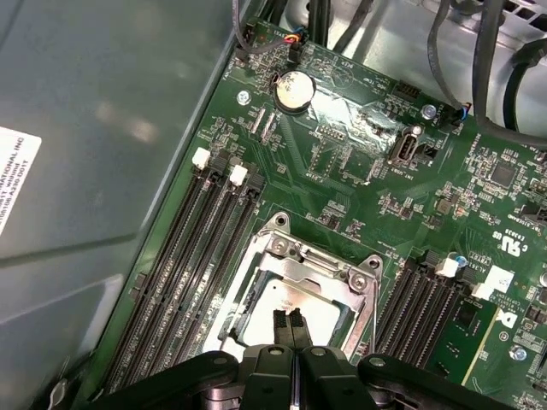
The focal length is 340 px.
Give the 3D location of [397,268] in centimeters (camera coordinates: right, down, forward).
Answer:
(7.0, 3.2, 18.7)

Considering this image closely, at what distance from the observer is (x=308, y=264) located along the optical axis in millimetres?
181

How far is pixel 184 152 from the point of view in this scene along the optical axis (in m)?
0.188

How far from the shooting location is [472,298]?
0.564 ft

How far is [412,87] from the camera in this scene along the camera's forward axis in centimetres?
18.2

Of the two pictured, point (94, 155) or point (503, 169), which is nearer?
point (94, 155)

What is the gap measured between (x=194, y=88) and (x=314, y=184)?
3.15 inches

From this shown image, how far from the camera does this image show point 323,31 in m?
0.196

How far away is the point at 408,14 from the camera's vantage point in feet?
0.655

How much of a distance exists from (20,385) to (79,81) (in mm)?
131

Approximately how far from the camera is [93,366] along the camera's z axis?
0.619 feet

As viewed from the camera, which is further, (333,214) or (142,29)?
(333,214)

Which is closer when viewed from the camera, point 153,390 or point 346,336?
point 153,390

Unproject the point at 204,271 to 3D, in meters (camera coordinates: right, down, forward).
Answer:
(-0.037, 0.033, 0.186)

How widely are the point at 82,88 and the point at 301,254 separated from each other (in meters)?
0.126

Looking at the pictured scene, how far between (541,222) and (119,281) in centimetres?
23.5

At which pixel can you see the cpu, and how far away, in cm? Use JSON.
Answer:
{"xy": [324, 310], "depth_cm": 18.0}

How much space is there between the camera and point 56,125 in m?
0.087
